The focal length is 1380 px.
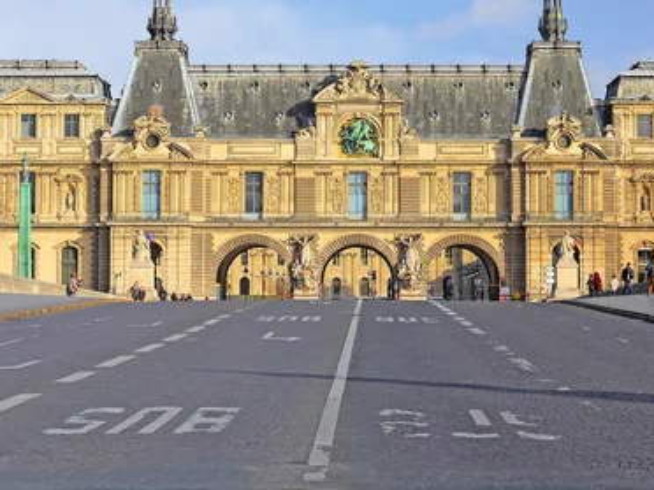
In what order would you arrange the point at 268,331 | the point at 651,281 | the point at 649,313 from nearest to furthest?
the point at 268,331 → the point at 649,313 → the point at 651,281

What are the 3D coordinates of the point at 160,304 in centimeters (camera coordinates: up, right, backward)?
(-261, -726, -6055)

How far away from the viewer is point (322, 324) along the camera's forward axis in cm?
3745

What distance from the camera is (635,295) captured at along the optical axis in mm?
60092

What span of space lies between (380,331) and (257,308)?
63.5 feet

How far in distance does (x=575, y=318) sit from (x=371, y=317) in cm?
630

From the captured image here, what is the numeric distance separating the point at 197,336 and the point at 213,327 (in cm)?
433

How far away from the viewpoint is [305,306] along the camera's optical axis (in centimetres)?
5577

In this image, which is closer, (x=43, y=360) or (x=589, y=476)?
(x=589, y=476)

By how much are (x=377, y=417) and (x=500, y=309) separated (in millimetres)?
37335

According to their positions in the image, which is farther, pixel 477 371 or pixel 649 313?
pixel 649 313

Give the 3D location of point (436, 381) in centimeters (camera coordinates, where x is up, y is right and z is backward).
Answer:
(-188, 151, -1896)

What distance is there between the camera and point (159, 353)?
24348mm

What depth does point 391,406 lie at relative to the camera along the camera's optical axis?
15765 millimetres

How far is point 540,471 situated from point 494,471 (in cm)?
37

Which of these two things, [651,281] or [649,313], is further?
[651,281]

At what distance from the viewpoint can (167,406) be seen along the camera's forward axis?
15.7m

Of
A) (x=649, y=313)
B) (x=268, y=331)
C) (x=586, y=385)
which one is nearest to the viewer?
(x=586, y=385)

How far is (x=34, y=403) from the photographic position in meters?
16.0

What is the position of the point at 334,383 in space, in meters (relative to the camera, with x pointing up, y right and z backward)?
(-1.86, 0.11, -18.54)

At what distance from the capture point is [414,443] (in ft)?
41.4

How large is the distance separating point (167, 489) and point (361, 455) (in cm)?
225

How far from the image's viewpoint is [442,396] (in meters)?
17.0
